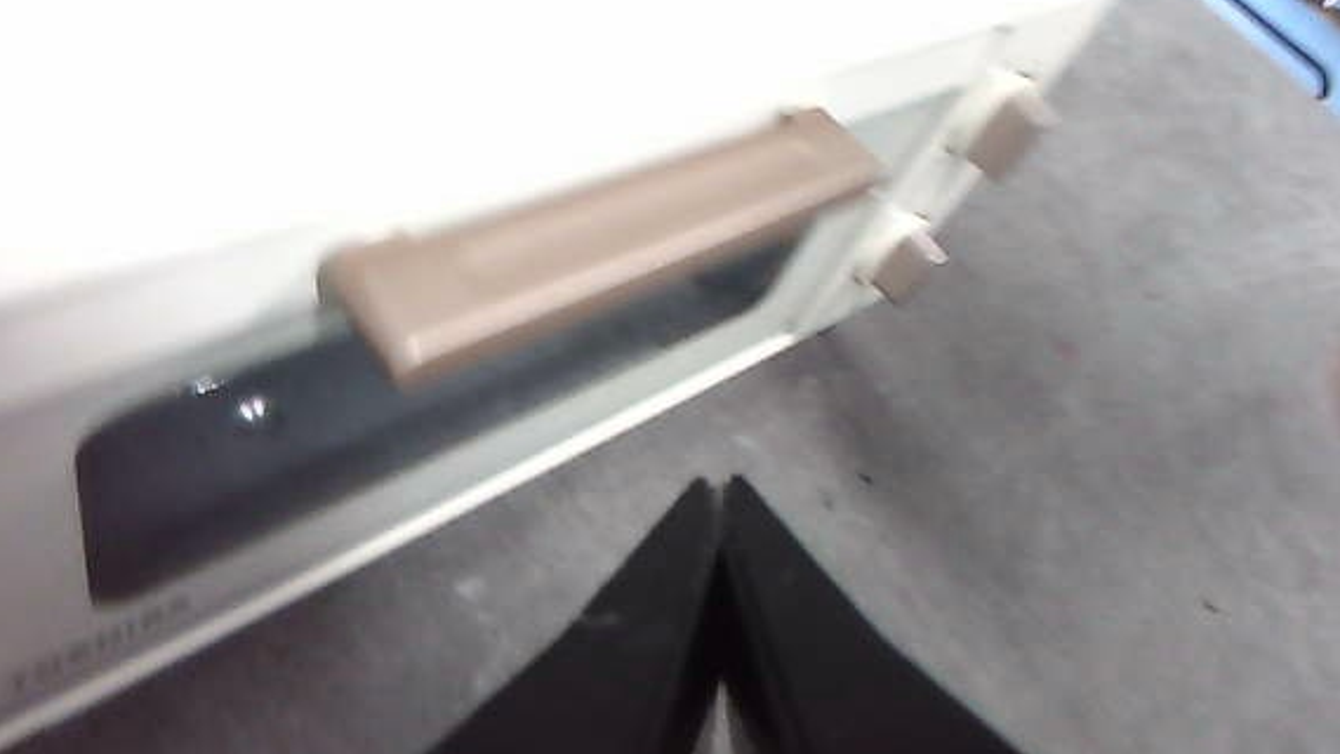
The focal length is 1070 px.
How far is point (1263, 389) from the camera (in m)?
0.591
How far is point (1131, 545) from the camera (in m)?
0.481
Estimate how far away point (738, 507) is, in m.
0.109
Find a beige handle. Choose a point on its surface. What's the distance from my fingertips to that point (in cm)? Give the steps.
Where the fingertips would meet: at (730, 506), depth ~ 12.3 cm
Beige handle: at (439, 300), depth ~ 19.2 cm
Forward = object depth - fingertip depth = 19.2 - 12.3 = 6.9 cm
Right of the fingertips ~ -5.2 cm
Down from the fingertips ~ -2.0 cm
Total distance = sqrt(forward**2 + right**2 + down**2) = sqrt(6.9**2 + (-5.2)**2 + (-2.0)**2) = 8.9 cm
